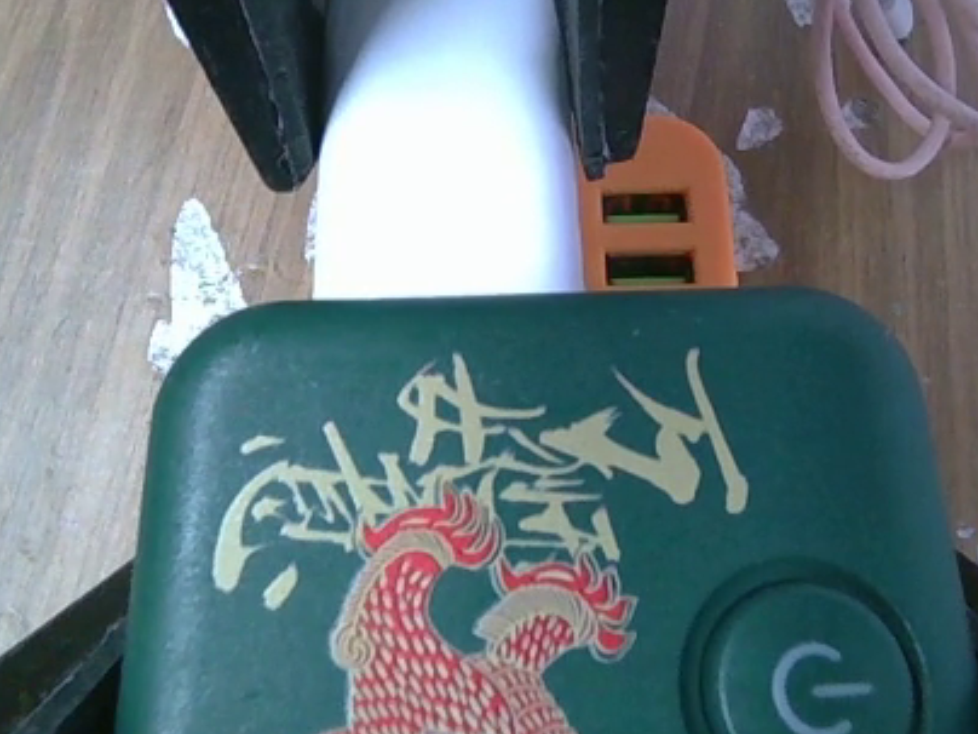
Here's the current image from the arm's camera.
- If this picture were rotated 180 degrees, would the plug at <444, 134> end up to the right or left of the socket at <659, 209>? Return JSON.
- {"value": "right"}
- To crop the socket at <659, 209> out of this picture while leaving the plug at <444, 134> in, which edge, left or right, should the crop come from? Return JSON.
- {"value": "right"}
